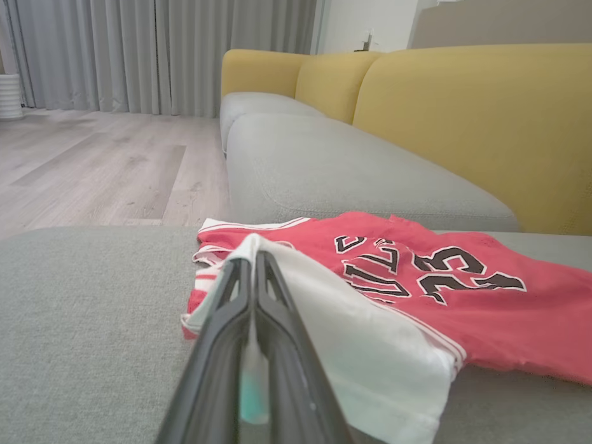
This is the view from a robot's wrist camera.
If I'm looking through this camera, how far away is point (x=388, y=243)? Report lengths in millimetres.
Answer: 335 millimetres
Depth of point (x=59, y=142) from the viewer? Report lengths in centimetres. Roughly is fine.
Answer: 188 centimetres
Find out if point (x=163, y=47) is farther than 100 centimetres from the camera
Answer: Yes
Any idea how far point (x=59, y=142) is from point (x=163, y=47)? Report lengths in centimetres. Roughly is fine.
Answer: 167 centimetres
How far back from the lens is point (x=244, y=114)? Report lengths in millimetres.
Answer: 1439 millimetres
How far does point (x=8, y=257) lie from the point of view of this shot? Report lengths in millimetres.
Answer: 270 millimetres
